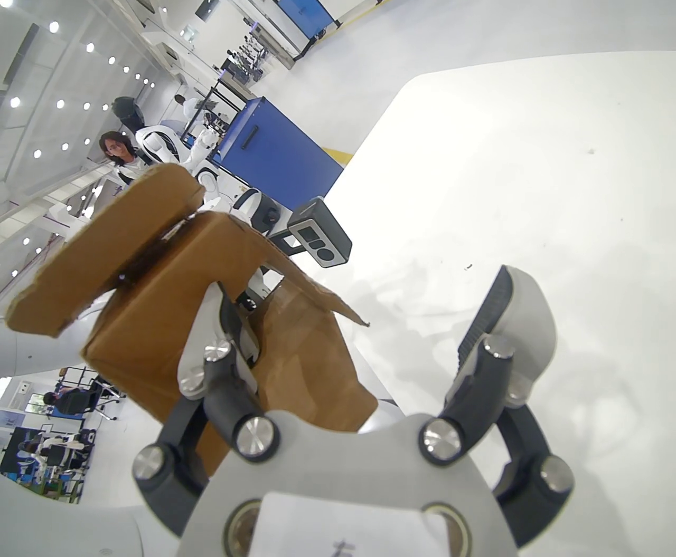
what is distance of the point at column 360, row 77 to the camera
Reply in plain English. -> It's roughly 2.64 m from the lens.
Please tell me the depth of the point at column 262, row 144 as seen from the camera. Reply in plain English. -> It's about 1.32 m away.
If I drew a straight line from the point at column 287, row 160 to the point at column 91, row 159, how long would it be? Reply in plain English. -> It comes to 5.80 m.
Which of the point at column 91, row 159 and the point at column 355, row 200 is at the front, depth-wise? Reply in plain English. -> The point at column 355, row 200.
